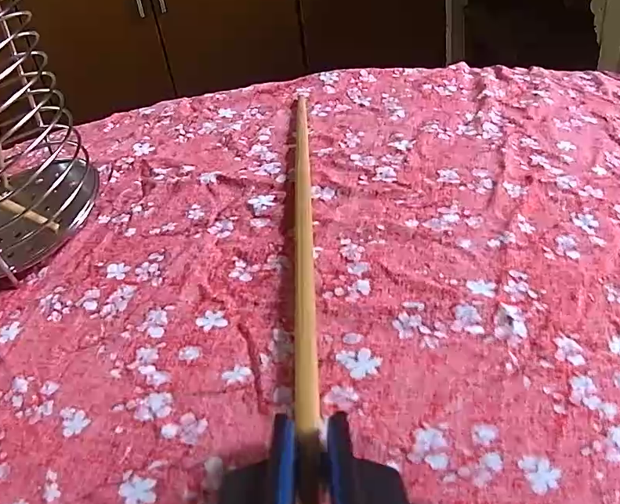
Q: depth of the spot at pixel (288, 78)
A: 128.2 cm
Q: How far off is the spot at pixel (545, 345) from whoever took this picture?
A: 13.6 cm
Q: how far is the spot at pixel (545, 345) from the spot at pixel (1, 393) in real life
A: 18.5 cm
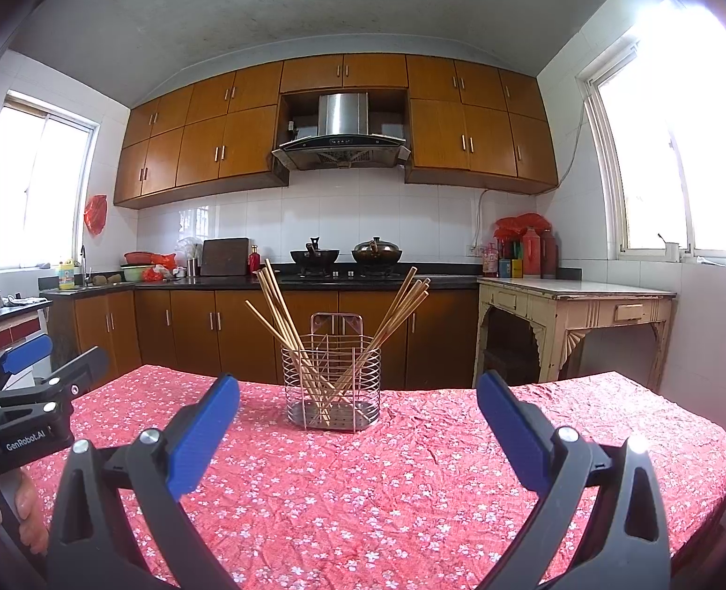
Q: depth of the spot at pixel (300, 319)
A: 150.5 cm
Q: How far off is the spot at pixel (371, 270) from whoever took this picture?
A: 171.9 cm
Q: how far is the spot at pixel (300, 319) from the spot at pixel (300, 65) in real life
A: 174.9 cm
